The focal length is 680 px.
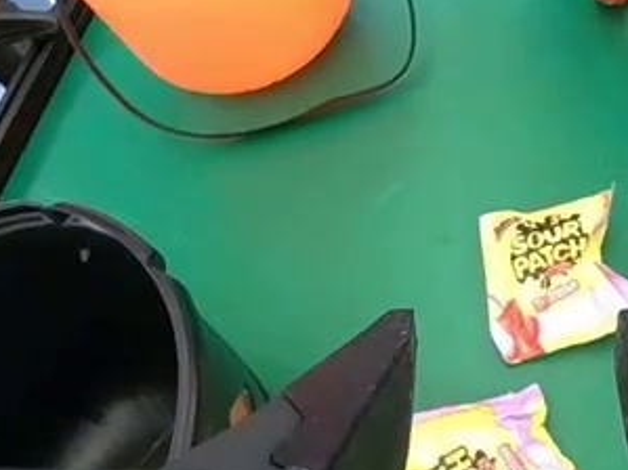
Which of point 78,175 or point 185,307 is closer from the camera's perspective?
point 185,307

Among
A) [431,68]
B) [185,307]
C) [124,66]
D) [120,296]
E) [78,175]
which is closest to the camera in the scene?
[185,307]

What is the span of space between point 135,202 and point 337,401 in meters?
0.379

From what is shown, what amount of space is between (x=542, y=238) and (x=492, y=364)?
0.063 metres

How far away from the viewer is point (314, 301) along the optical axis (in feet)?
1.171

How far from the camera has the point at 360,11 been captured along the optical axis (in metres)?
0.459

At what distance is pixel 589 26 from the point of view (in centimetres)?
38.9

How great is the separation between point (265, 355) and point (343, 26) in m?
0.231

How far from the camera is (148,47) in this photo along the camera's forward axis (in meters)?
0.415

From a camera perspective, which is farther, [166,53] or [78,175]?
[78,175]

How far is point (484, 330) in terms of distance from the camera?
1.036ft

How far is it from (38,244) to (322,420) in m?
0.228

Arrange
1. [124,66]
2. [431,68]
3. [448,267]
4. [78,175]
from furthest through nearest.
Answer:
1. [124,66]
2. [78,175]
3. [431,68]
4. [448,267]

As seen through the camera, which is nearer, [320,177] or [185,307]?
[185,307]

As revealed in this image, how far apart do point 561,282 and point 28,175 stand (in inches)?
13.96

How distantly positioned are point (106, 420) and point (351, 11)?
0.964ft

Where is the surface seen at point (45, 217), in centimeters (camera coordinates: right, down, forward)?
(-9.5, -0.7, 26.5)

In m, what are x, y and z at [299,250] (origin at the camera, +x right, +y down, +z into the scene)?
(-0.006, 0.008, 0.377)

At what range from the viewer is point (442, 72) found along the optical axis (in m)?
0.409

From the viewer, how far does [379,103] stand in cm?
41.2

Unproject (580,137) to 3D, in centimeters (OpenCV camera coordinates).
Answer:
(14.5, -5.3, 35.2)

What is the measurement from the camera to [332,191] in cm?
38.9

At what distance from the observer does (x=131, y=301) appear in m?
0.288
